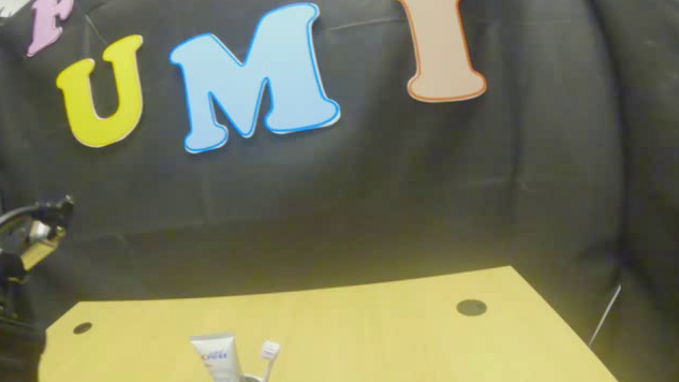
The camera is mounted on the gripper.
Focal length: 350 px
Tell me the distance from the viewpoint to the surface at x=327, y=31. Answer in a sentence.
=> The camera's distance to the surface at x=327, y=31 comes out to 63.1 centimetres.
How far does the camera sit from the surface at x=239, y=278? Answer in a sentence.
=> The surface at x=239, y=278 appears at a camera distance of 75.8 centimetres.
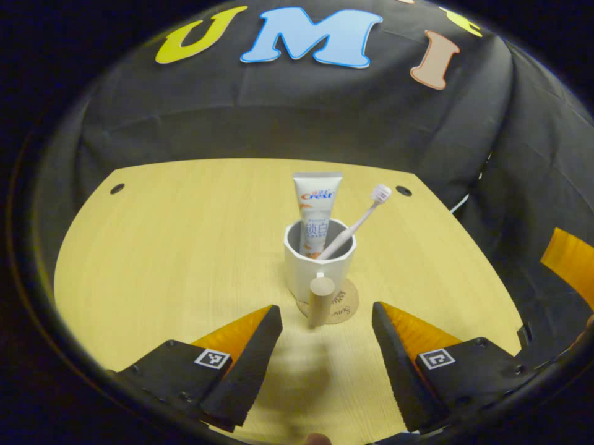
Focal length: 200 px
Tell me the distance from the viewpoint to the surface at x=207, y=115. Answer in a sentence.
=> The camera's distance to the surface at x=207, y=115 comes out to 47.3 centimetres.
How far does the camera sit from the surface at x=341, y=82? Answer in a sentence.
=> The surface at x=341, y=82 appears at a camera distance of 42.5 centimetres.
